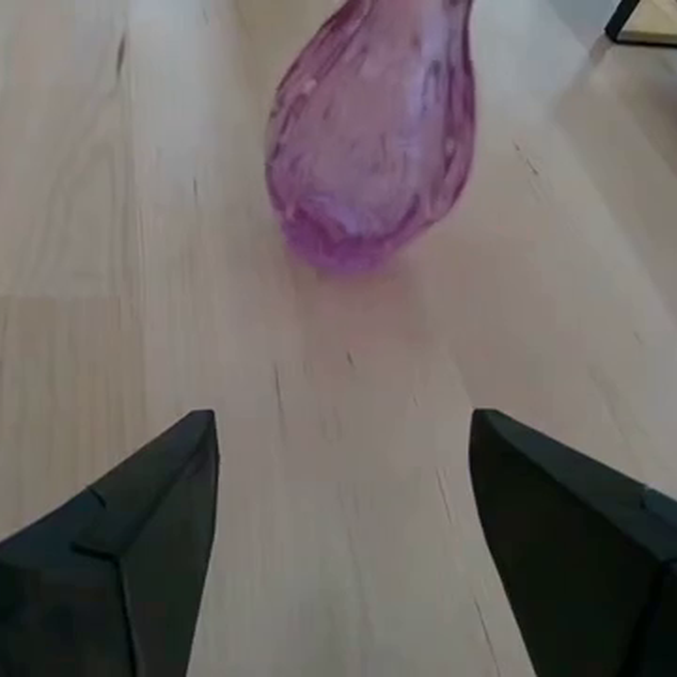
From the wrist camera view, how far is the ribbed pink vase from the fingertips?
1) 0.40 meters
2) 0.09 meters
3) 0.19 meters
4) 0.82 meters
2)
